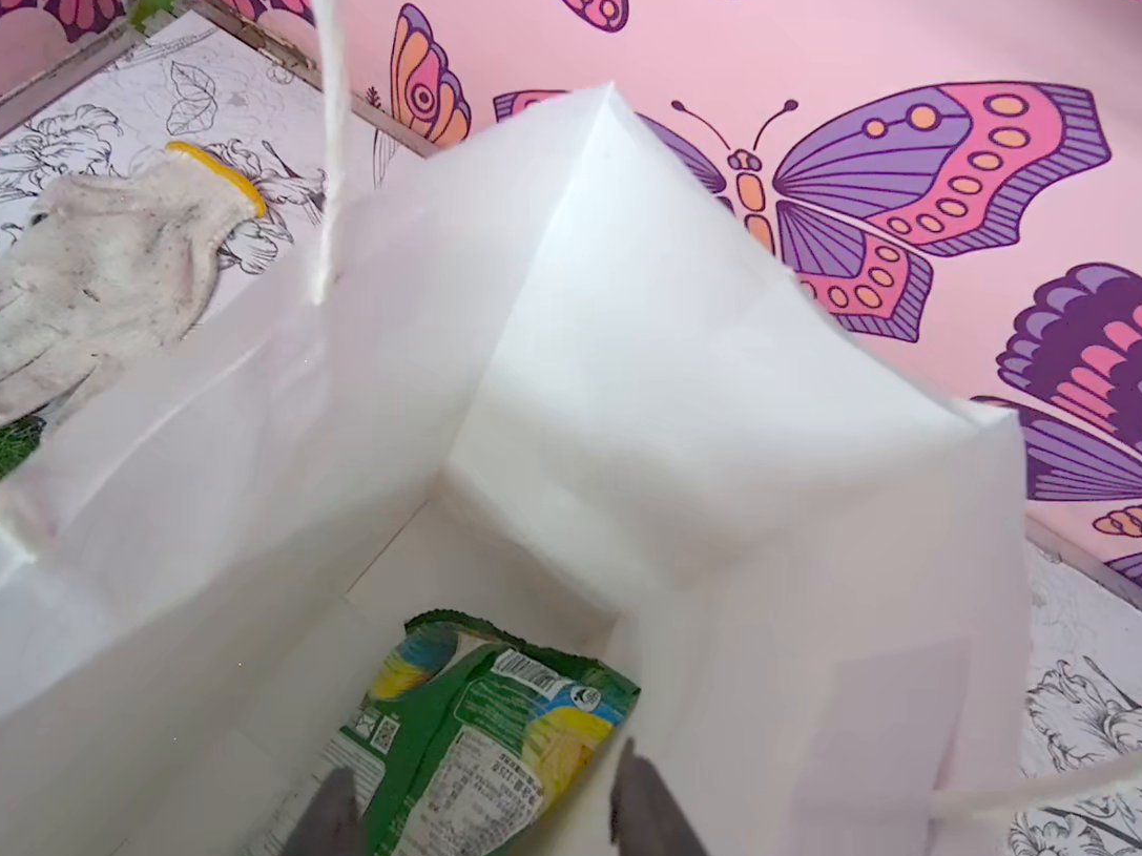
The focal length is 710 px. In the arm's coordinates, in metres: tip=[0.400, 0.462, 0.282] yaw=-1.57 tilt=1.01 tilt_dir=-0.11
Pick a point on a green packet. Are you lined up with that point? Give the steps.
Green packet: at (481, 721)
Where the gripper would land if it went straight down: (380, 840)
Offset right in the image ≈ 0.032 m
Offset up in the image ≈ 0.036 m
Image right, in the arm's axes = (cos(yaw), sin(yaw)) = (cos(-1.57), sin(-1.57)) = (0.001, -1.000)
Image up, in the arm's axes = (-sin(yaw), cos(yaw)) = (1.000, 0.001)
Move = offset right × image right + offset up × image up = 0.032 × (0.001, -1.000) + 0.036 × (1.000, 0.001) = (0.036, -0.032) m
New position = tip + move = (0.400, 0.462) + (0.036, -0.032) = (0.436, 0.430) m
Length of the move = √(0.036² + (-0.032)²) = 0.048 m
Lined up (within 0.02 m)? 0.048 ≥ 0.02, so no
